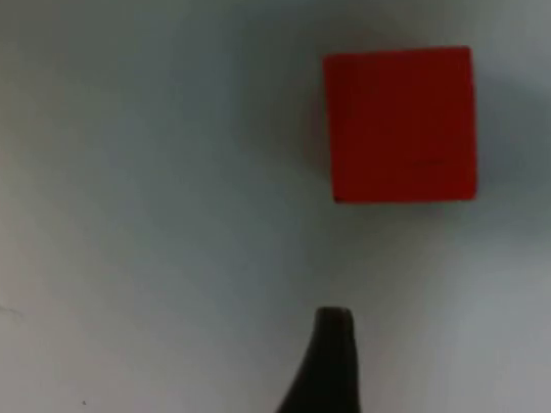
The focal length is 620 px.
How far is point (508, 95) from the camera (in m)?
0.250
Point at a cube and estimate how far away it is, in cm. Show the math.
Position in the image: (401, 106)
Endpoints: (397, 51), (406, 201)
Size in pixels = sqrt((406 - 397)^2 + (201 - 51)^2) = 150 px
Real size: about 5.0 cm
Depth = focal length * real size / size in pixels = 620 * 5.0 / 150 = 20.7 cm
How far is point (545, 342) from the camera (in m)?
0.256
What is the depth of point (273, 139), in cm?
26.4
